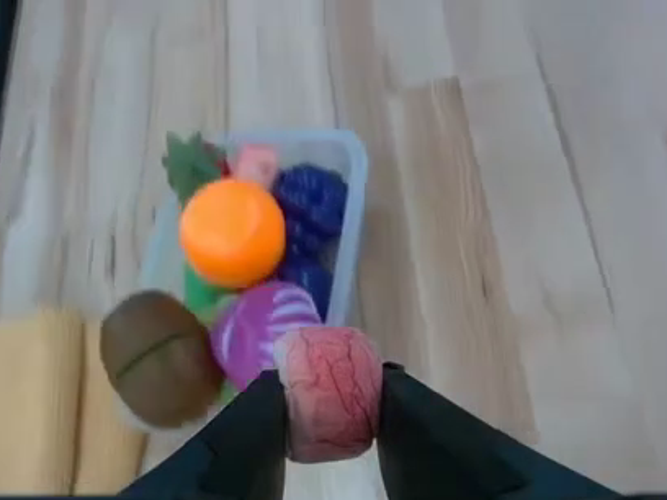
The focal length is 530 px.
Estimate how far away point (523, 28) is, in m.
0.314
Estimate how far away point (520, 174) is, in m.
0.288
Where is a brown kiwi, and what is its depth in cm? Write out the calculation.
Pixel: (159, 358)
Endpoints: (136, 295), (183, 422)
Span in pixels = √((183 − 136)² + (422 − 295)²) = 135 px
Physical span ≈ 6.2 cm
Distance from the camera = focal length × physical span / span in pixels = 530 × 6.2 / 135 = 24.3 cm
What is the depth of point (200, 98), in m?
0.404
